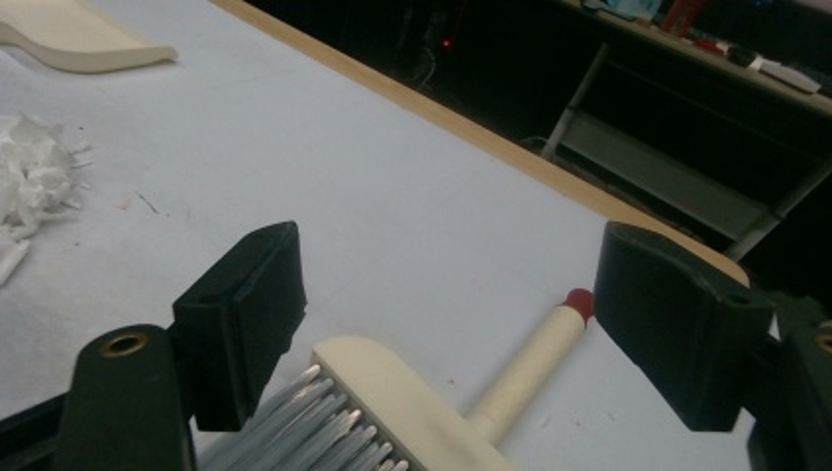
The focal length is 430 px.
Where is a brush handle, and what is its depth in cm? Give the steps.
Location: (497, 409)
Opposite edges: (513, 360), (542, 383)
Apparent span = sqrt((542 - 513)**2 + (383 - 360)**2) = 37 px
Real span ~ 2.1 cm
Depth = focal length * real span / apparent span = 430 * 2.1 / 37 = 24.4 cm
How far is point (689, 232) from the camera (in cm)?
156.6
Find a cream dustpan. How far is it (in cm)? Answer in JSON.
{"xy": [77, 40], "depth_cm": 38.9}
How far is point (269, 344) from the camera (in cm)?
8.0
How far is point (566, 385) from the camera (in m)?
0.25
